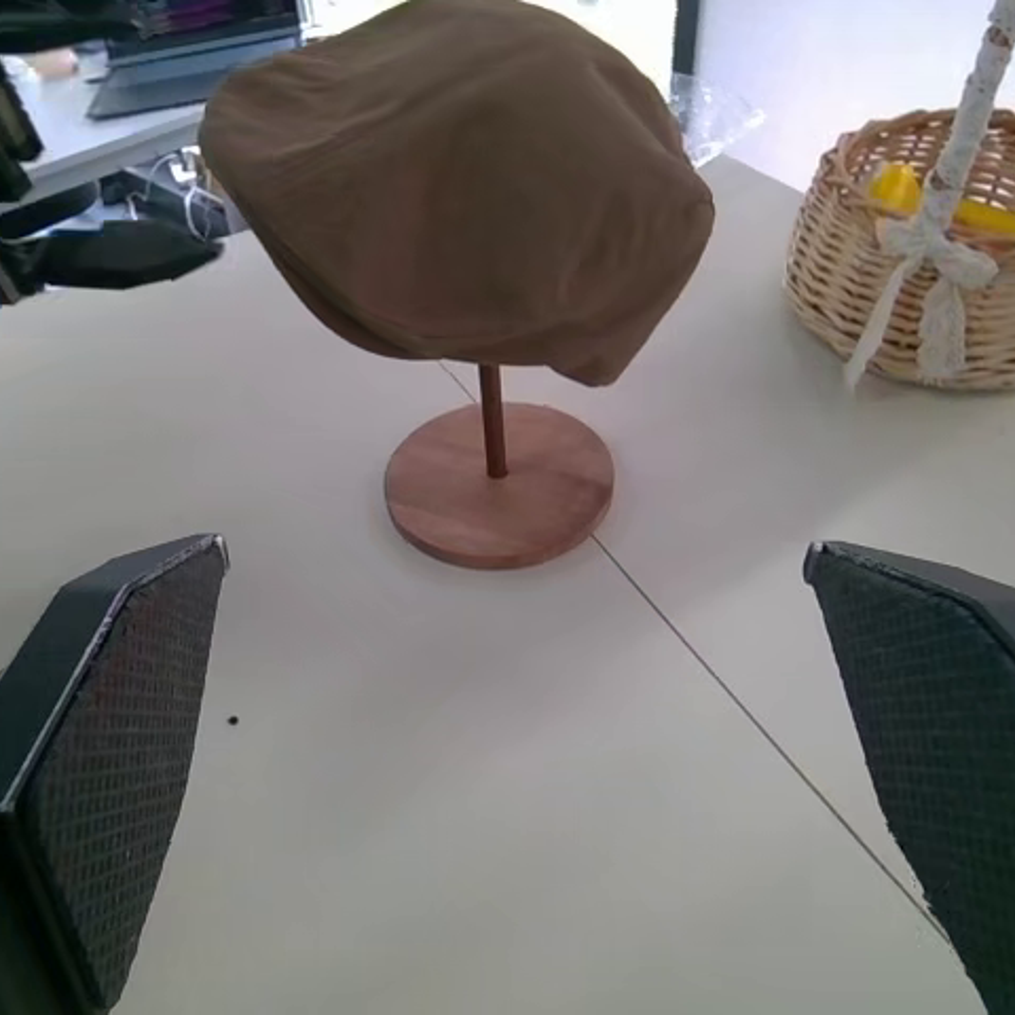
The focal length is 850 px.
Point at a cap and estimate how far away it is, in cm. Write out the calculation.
Pixel: (459, 182)
Endpoints: (200, 142), (712, 216)
Span in the image = sqrt((712 - 200)**2 + (216 - 142)**2) = 517 px
True span ~ 21.4 cm
Distance = focal length * true span / span in the image = 850 * 21.4 / 517 = 35.2 cm
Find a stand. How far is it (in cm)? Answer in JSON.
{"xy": [495, 485], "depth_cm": 49.0}
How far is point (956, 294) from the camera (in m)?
0.47
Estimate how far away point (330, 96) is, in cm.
33.6
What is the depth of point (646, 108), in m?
0.35
